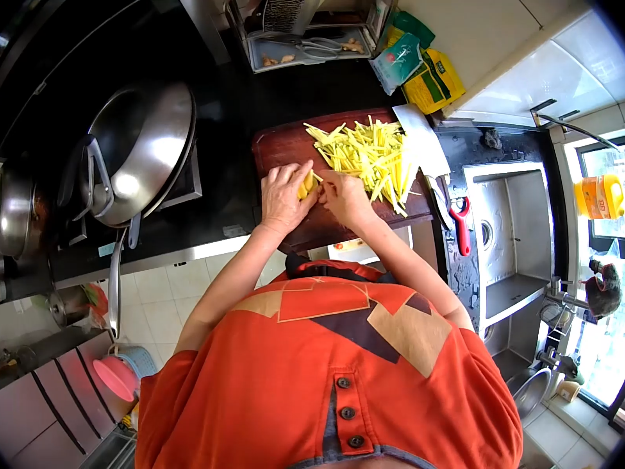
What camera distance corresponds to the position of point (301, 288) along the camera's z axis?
0.900ft

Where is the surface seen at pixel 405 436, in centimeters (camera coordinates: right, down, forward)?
(7.9, 16.5, 13.5)

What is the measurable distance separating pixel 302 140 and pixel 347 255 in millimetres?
315

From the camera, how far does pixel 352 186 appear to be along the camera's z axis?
37.0 cm

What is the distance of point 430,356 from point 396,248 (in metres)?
0.183

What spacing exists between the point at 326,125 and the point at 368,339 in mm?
407

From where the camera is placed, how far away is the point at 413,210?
1.529 ft

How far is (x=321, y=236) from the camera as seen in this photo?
46.6cm

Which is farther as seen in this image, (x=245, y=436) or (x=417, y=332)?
(x=417, y=332)

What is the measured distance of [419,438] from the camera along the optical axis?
0.423 ft

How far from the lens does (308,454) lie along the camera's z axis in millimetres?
128

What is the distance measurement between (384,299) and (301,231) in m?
0.250

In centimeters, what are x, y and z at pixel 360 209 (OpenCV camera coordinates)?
(7.4, -3.9, 36.6)

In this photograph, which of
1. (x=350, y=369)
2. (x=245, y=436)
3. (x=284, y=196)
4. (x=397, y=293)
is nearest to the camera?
(x=245, y=436)

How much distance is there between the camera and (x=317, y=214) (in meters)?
0.469

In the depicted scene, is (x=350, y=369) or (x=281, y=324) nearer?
(x=350, y=369)

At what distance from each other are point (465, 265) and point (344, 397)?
19.16 inches

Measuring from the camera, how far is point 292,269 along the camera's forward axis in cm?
39.1

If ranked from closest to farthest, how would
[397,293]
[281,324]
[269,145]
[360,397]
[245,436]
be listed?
[245,436], [360,397], [281,324], [397,293], [269,145]

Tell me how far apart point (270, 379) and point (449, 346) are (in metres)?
0.187

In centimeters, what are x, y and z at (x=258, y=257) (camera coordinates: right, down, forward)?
(-9.0, 3.9, 39.5)

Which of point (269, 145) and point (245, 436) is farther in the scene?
point (269, 145)

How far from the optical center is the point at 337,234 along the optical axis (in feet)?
1.543
